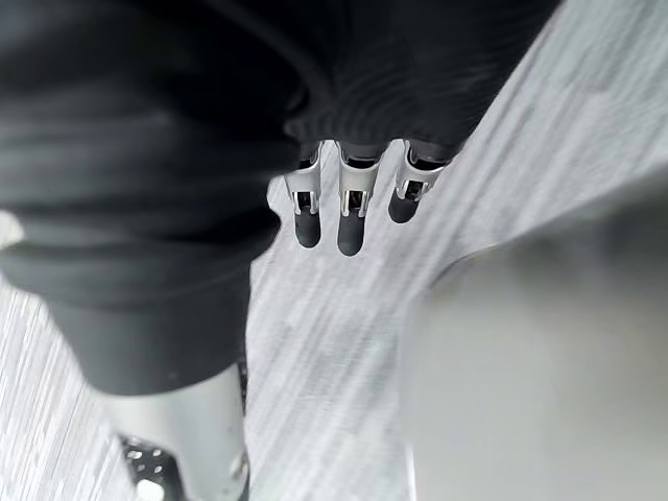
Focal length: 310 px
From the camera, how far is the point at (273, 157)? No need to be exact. 0.06m
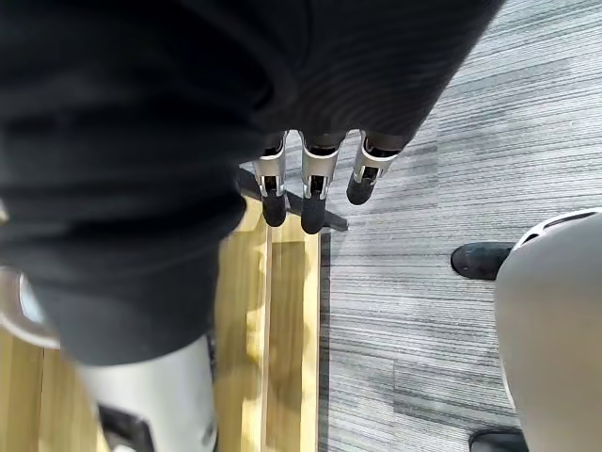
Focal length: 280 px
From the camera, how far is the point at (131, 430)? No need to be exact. 0.05m
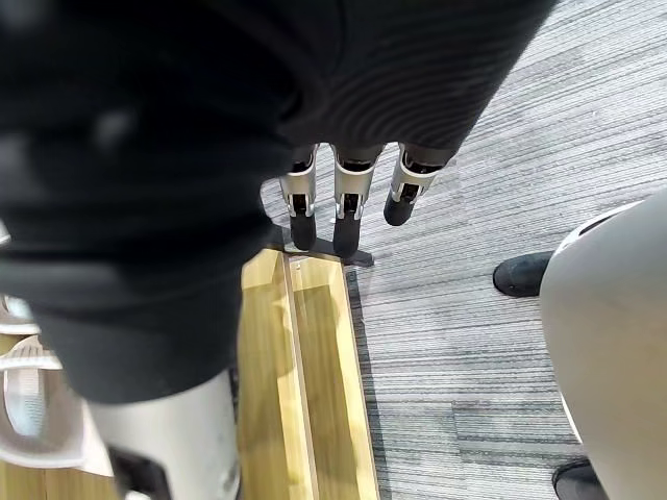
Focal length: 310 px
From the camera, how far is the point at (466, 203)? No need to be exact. 0.53m
